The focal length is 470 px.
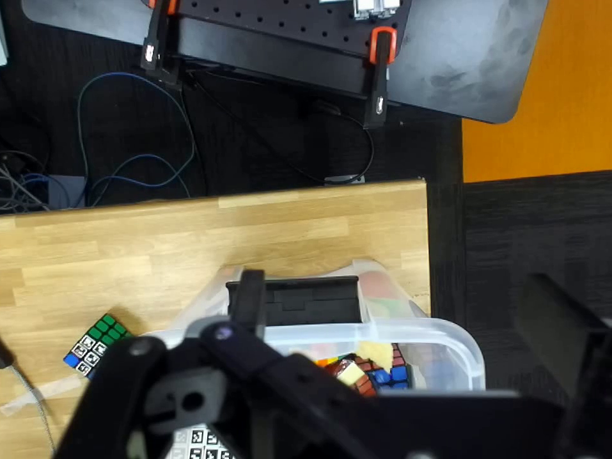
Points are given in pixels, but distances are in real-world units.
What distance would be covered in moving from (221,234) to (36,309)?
276 mm

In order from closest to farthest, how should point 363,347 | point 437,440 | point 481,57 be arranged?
point 437,440, point 363,347, point 481,57

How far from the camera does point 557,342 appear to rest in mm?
135

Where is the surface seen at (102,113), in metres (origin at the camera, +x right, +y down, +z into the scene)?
(-0.576, -0.329, 1.333)

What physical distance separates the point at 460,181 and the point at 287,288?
1068 millimetres

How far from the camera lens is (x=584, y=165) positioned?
1.306 m

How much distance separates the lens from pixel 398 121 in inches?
51.72

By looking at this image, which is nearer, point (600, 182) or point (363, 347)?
point (363, 347)

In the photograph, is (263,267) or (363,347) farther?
(263,267)

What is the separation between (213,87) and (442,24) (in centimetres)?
86.9

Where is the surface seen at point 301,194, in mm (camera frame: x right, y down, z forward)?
(-6, -46, 615)

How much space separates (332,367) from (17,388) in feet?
1.527

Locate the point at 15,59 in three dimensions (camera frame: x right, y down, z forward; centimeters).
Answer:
(-80.6, -47.3, 130.7)

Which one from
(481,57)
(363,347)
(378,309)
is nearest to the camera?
(378,309)

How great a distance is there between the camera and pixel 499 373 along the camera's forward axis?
1.449 m

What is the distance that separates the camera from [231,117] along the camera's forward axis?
133.2cm

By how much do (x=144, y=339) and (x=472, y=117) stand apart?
22.40 inches

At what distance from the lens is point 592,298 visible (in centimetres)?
139.8

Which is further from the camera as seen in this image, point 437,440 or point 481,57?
point 481,57

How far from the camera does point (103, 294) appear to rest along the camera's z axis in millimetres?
640

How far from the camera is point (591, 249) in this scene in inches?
53.95

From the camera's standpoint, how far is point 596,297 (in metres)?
1.397

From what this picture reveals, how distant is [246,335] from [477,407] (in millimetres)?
54
